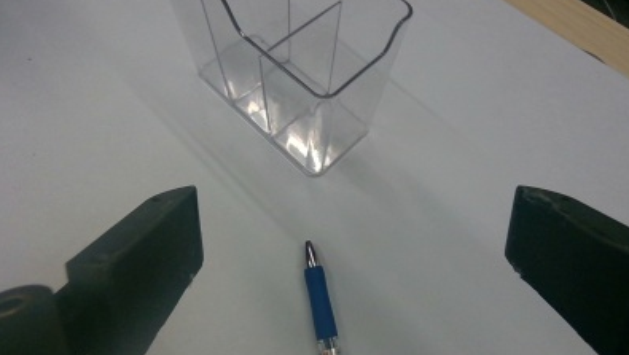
Can you tell if the blue pen is more than 18 inches away from the camera? Reply YES or NO.
NO
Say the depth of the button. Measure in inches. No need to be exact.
I don't see any button in this image.
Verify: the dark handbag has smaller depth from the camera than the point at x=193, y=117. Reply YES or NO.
No dark handbag in view, so I can't say.
